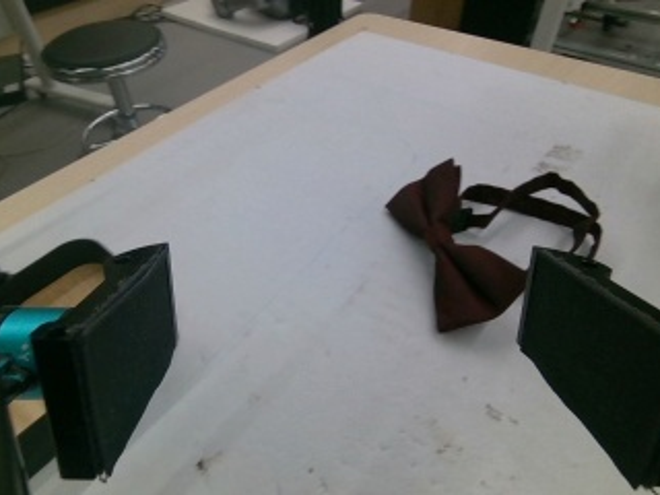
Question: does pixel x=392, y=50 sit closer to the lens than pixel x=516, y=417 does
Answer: No

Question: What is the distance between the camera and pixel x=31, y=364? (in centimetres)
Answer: Approx. 6.8 cm

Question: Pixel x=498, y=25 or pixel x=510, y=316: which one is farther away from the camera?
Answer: Pixel x=498, y=25

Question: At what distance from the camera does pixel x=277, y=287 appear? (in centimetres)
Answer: Approx. 28.3 cm

